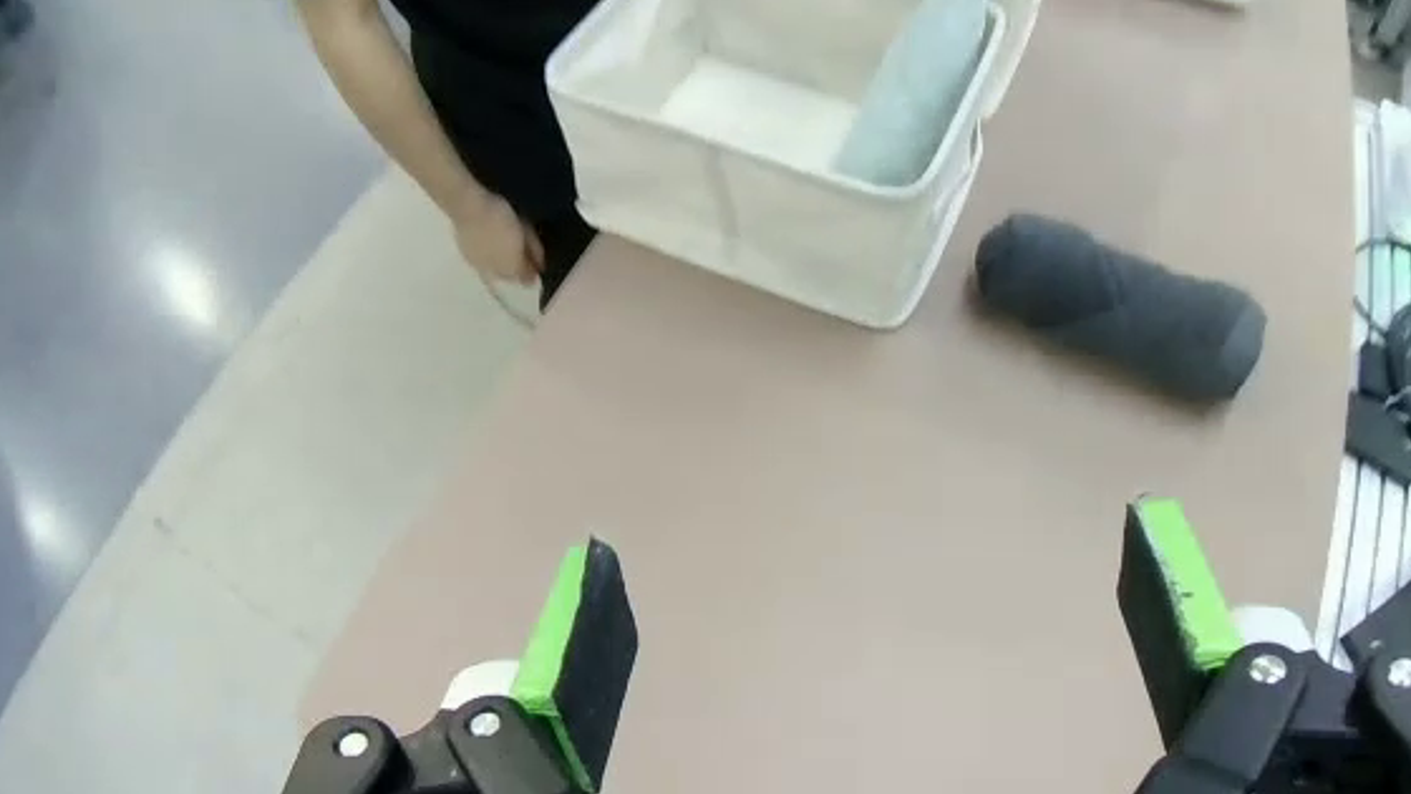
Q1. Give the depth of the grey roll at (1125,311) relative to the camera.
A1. around 58.4 cm

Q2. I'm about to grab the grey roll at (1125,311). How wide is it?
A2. around 7.9 cm

